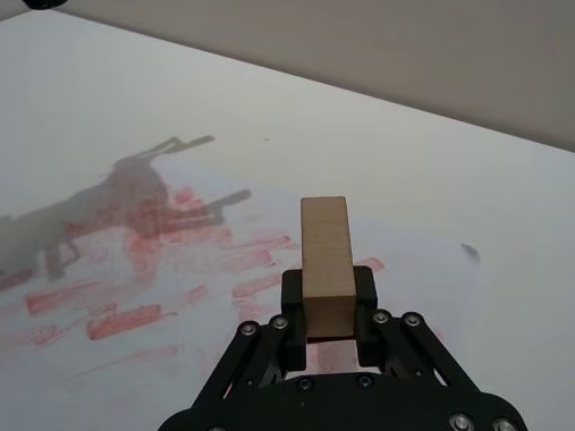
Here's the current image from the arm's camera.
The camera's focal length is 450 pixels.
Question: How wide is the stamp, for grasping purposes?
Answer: 1.8 centimetres.

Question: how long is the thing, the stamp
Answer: 5.2 centimetres.

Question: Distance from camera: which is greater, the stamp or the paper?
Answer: The paper.

